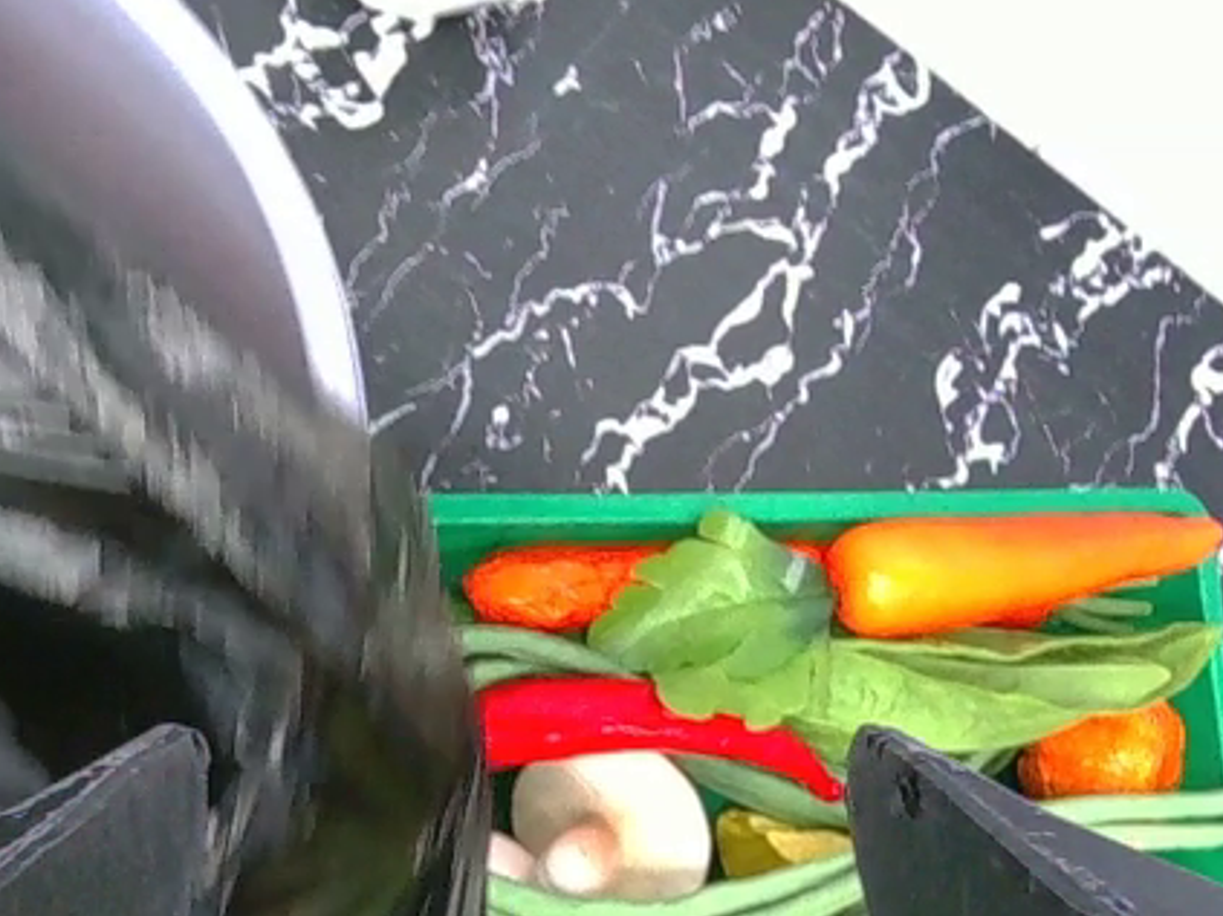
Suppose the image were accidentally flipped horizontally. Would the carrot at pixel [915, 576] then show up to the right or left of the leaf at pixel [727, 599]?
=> Left.
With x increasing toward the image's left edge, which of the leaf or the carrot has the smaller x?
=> The carrot.
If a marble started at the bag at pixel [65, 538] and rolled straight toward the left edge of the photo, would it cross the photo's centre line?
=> No.
